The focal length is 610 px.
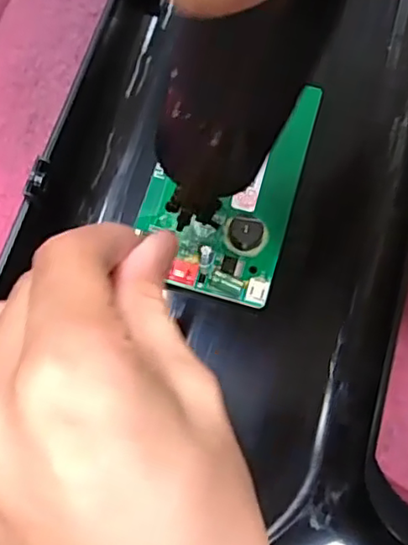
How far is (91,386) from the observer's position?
12.0cm

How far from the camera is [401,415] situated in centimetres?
23.8

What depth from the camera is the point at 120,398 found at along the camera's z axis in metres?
0.122

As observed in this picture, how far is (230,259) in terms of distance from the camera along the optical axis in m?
0.247

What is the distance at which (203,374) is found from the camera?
16.5 cm

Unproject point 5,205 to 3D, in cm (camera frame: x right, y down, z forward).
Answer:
(-8.7, -2.9, 25.9)

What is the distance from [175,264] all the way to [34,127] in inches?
3.89

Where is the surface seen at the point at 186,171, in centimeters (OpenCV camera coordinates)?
(-0.7, -3.7, 22.3)

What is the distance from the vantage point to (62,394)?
0.384ft

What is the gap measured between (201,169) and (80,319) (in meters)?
0.108

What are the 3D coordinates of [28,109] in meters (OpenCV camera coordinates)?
(-0.082, -0.075, 0.278)

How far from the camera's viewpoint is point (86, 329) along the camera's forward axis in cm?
12.6

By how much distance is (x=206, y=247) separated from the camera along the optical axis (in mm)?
244

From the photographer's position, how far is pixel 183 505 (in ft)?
0.429
